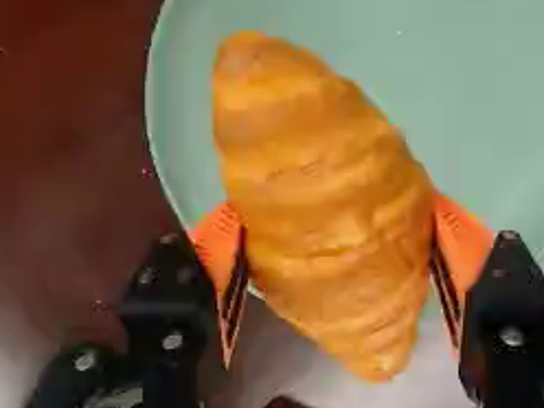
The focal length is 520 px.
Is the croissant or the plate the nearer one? the croissant
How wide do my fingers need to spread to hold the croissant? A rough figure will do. 2 inches
